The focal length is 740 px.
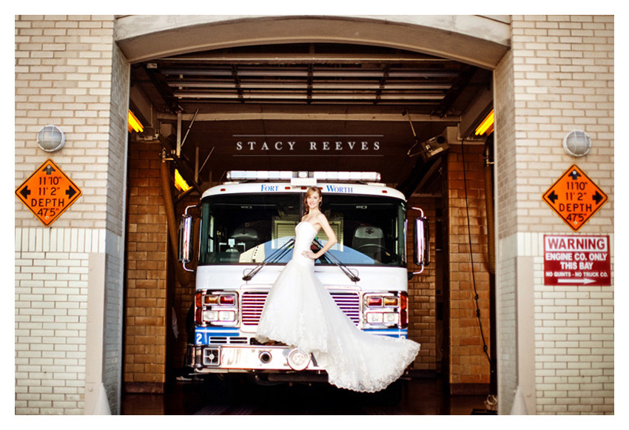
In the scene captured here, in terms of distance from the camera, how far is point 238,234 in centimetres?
844

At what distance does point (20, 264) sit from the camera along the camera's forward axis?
7.53m

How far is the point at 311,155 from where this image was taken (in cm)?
1337

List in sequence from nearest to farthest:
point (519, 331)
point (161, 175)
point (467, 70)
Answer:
point (519, 331) < point (467, 70) < point (161, 175)

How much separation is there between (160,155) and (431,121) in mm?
4462

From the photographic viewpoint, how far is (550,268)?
764 cm

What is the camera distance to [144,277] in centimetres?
1191

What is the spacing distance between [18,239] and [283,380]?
10.2 feet

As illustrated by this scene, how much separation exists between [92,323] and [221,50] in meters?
3.95

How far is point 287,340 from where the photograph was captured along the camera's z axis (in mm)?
7438

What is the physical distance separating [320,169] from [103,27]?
8.34m

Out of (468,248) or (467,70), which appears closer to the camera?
(467,70)

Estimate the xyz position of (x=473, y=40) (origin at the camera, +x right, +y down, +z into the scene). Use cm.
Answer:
(176, -193, 813)

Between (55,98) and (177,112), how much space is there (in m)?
4.20

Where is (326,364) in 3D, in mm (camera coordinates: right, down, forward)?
(126, 1548, 7633)

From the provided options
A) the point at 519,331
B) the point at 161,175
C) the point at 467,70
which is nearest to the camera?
the point at 519,331

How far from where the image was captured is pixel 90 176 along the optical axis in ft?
25.3

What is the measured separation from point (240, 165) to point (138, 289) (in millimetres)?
4050

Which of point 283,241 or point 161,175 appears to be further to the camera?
point 161,175

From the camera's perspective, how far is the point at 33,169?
7.64m

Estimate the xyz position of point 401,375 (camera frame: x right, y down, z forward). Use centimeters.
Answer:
(95, 175, 802)

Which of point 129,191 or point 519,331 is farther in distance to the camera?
point 129,191

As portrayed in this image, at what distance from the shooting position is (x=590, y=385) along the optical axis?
7480 mm
